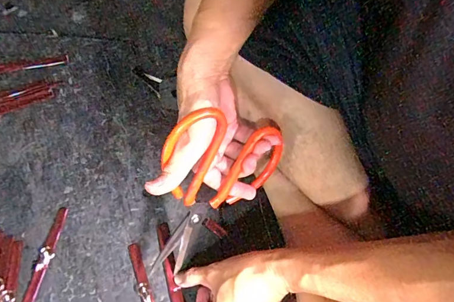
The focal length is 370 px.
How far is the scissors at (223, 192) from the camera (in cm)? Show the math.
Edge pixels: (283, 139), (148, 276)
Actual size across the view ≈ 20.8 cm
Apparent size = √((283 − 148)² + (276 − 139)²) = 192 px
Distance = focal length × actual size ÷ apparent size = 370 × 20.8 ÷ 192 = 40.1 cm
